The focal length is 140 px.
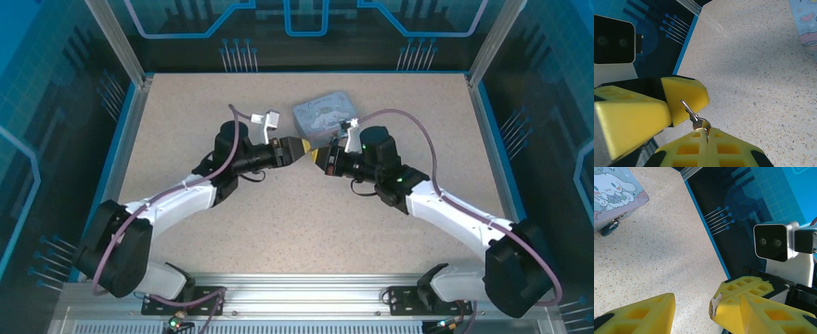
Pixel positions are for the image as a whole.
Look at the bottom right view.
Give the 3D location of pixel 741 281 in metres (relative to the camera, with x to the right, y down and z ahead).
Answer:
(0.038, 0.033, 0.143)

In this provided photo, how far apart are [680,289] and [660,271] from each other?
81mm

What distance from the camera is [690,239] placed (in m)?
0.531

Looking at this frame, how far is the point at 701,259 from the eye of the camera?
0.538 meters

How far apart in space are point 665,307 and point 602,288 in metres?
0.218

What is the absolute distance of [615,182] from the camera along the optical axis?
9.33 inches

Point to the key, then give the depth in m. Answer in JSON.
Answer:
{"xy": [716, 304], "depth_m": 0.108}

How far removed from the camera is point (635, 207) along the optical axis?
0.260m

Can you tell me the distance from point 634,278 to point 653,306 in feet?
0.796

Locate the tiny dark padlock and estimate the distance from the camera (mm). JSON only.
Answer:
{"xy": [609, 229], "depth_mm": 249}

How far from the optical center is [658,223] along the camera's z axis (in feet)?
1.329

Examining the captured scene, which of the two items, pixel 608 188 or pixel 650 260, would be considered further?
pixel 650 260

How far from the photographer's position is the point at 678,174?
26.37 inches

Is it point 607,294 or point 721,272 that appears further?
point 721,272

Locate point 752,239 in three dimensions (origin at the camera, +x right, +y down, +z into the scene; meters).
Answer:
(0.235, -0.055, 0.668)

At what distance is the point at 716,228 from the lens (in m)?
0.735

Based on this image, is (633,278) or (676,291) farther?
(676,291)

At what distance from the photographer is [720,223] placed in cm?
72.2

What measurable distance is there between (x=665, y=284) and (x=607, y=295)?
0.131 m
